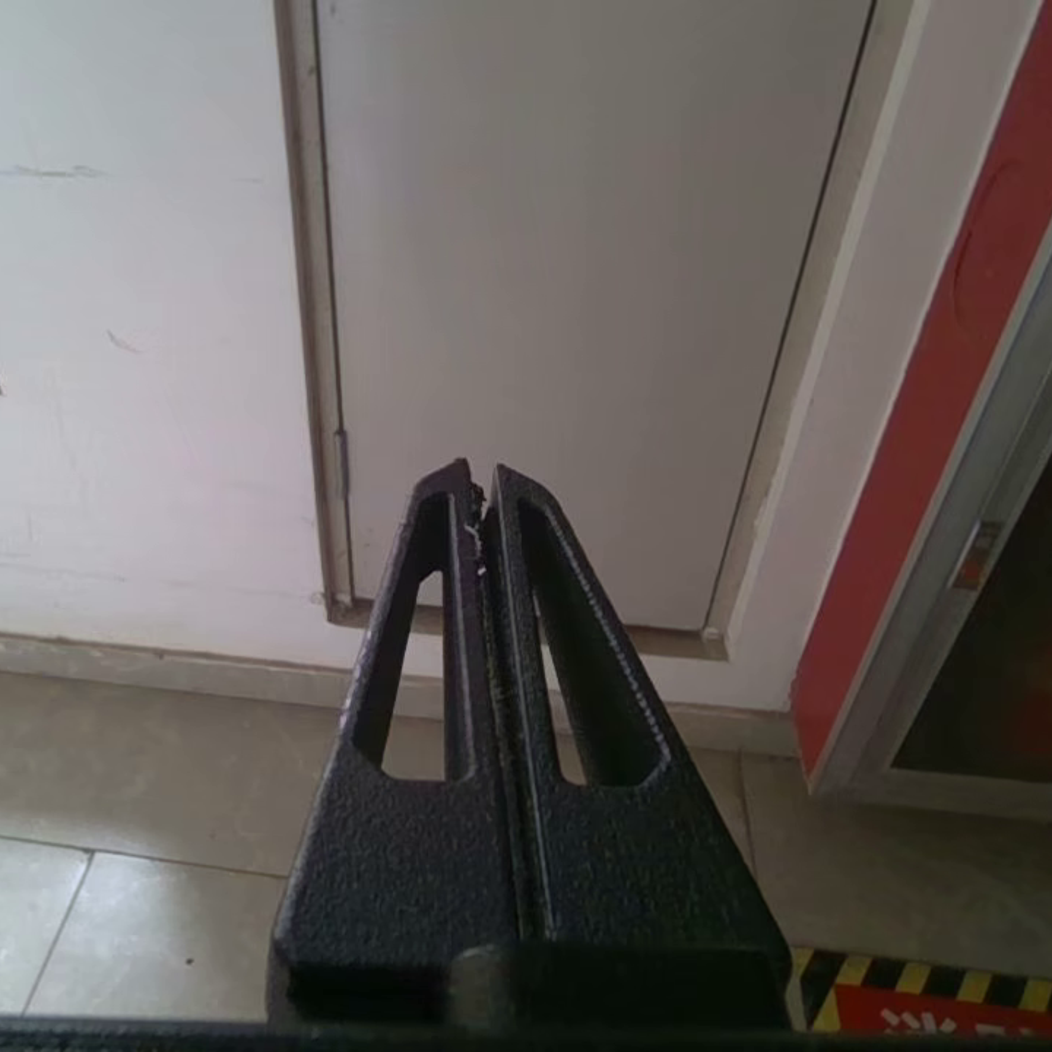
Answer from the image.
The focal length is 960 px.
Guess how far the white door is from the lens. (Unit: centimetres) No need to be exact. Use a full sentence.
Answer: The white door appears at a camera distance of 99 cm.
